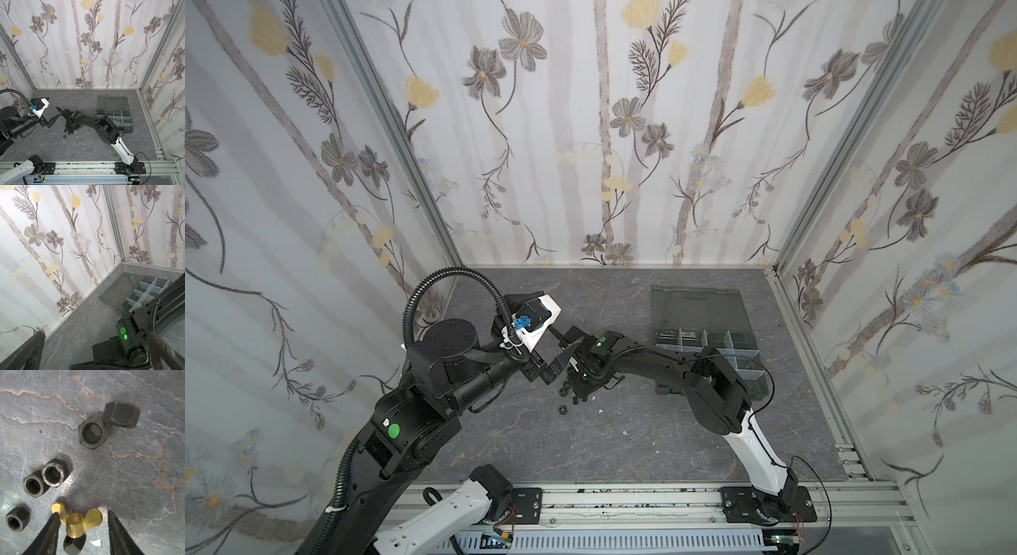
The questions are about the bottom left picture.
[request] The distance from the gripper fingertips to the nuts seen at <52, 472> is what (m)? Tell me briefly.
[reply] That's about 0.051 m.
[request] Starting from the current fingertip position, how should the arm move in the gripper frame to reach the brass wing nut seen at <76, 522> (m)? Tell me briefly.
[reply] Estimate: 0.009 m to the left, 0.001 m down and 0.001 m back.
